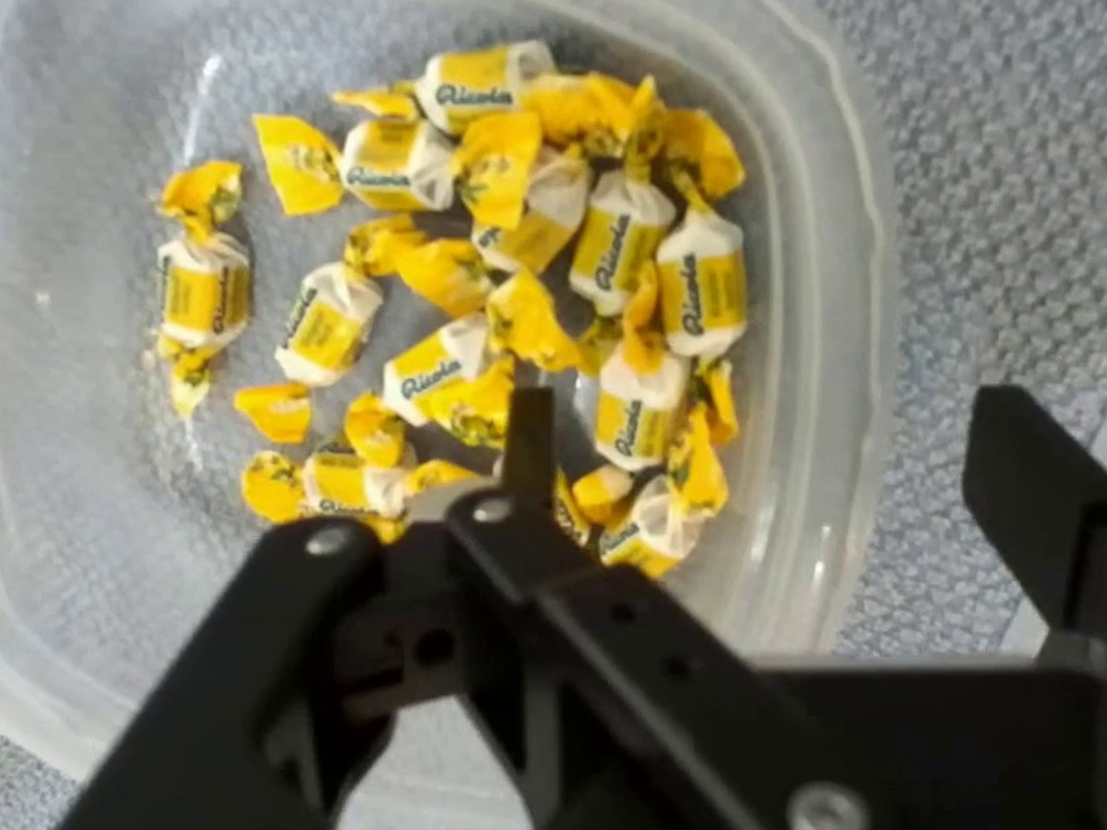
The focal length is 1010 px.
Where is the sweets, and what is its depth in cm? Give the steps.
Pixel: (620, 248)
Endpoints: (582, 295), (648, 178)
Apparent size = √((648 - 582)² + (295 - 178)²) = 134 px
Real size ≈ 2.4 cm
Depth = focal length × real size / apparent size = 1010 × 2.4 / 134 = 18.1 cm
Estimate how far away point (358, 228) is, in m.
0.20
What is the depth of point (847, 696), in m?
0.09
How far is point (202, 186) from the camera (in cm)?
20.3
